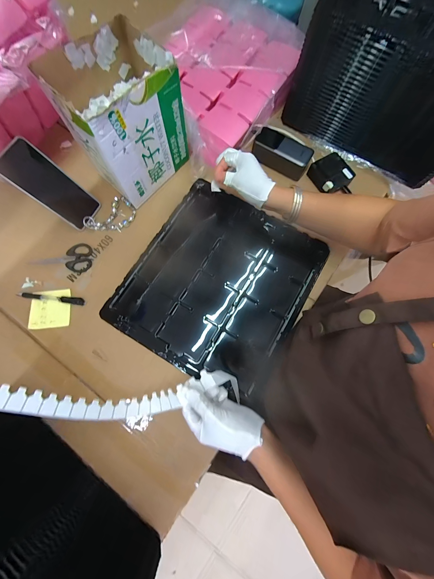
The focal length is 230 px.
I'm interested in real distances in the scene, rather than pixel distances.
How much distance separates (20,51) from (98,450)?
727 mm

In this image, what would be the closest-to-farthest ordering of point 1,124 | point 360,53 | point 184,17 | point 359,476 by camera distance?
1. point 359,476
2. point 360,53
3. point 1,124
4. point 184,17

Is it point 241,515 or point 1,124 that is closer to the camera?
point 1,124

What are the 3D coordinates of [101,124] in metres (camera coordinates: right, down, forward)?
(-0.168, -0.240, 0.338)

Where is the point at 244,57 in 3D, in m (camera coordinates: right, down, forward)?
(0.063, -0.538, 0.540)

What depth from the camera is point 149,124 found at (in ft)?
1.335

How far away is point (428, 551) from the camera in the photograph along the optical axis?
16.8 centimetres

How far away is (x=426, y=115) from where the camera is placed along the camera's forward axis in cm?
42.2

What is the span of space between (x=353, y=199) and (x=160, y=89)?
367mm

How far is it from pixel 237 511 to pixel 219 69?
5.386 ft

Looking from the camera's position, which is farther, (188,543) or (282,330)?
(188,543)

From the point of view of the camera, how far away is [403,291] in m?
0.243

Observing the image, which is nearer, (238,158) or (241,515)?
(238,158)

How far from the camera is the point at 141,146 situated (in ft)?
1.390

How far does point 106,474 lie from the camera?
0.404 m

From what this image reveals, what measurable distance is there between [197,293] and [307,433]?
300 millimetres

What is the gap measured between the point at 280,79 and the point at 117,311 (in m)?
0.633

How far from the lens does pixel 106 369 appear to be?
0.444m

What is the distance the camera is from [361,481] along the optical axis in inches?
8.42

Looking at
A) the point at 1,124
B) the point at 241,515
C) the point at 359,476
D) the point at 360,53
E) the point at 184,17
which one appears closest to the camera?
the point at 359,476

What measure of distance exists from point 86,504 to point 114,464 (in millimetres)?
61

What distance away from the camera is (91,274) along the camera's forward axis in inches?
19.04

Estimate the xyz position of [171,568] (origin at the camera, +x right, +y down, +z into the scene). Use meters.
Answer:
(-0.199, 1.219, 1.019)
